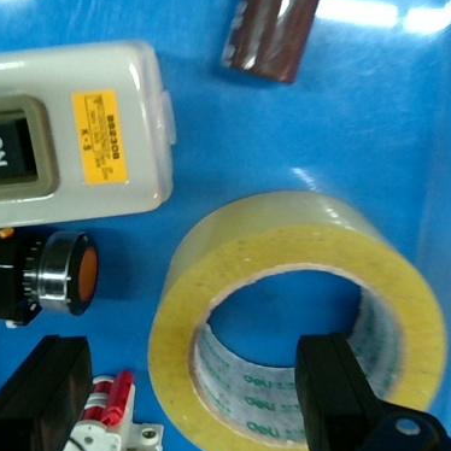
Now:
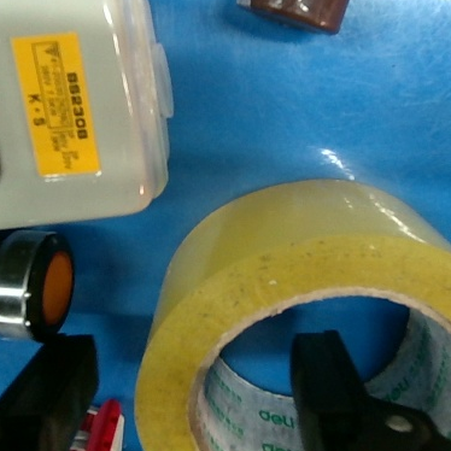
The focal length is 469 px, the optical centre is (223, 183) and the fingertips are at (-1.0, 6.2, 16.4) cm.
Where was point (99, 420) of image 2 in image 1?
[116, 385]
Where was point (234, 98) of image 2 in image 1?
[221, 129]
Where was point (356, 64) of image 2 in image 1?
[311, 104]
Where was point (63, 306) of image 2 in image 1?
[91, 289]
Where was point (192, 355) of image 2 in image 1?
[190, 315]
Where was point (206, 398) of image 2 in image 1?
[201, 357]
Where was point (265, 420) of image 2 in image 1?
[248, 381]
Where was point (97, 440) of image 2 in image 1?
[115, 398]
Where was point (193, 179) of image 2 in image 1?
[191, 190]
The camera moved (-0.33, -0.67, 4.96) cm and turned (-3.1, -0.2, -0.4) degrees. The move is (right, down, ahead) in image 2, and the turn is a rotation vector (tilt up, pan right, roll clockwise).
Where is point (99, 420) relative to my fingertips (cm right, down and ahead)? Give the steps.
In image 1: (116, 385)
Lens distortion: small
Without the rotation = (116, 385) rotated by (3.1, 0.2, 0.4) degrees = (119, 355)
Shift in y = 355 - 420 = -65 px
Pixels from centre = 355 - 183 = 172 px
Depth = (focal length · move down - pixels from centre · move ahead) / shift = (469 · (-0.67) - 172 · 4.96) / (-65) = (-314.23 - 853.12) / (-65) = -1167.35 / (-65) = 18.0 cm
Right of the camera = (x - centre x) · depth / focal length = (99 - 223) · 18.0 / 469 = -4.8 cm
Down from the camera = (y - centre y) · depth / focal length = (420 - 183) · 18.0 / 469 = 9.1 cm
From the fingertips = (right, down, depth) - fingertips = (-4.8, 9.1, 18.0) - (-1.0, 6.2, 16.4) = (-3.8, 2.9, 1.6) cm
Between the fingers? no
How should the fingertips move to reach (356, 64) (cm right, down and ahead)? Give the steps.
In image 1: (311, 104)
Lens distortion: small
Without the rotation = (311, 104) rotated by (3.1, 0.2, 0.4) degrees = (314, 78)
Shift in x = 314 - 356 = -42 px
Pixels from centre = 314 - 223 = 91 px
Depth = (focal length · move right - pixels from centre · move ahead) / shift = (469 · (-0.33) - 91 · 4.96) / (-42) = (-154.77 - 451.36) / (-42) = -606.13 / (-42) = 14.4 cm
Right of the camera = (x - centre x) · depth / focal length = (356 - 223) · 14.4 / 469 = 4.1 cm
Down from the camera = (y - centre y) · depth / focal length = (64 - 183) · 14.4 / 469 = -3.7 cm
From the fingertips = (right, down, depth) - fingertips = (4.1, -3.7, 14.4) - (-1.0, 6.2, 16.4) = (5.1, -9.9, -2.0) cm
Between the fingers? no
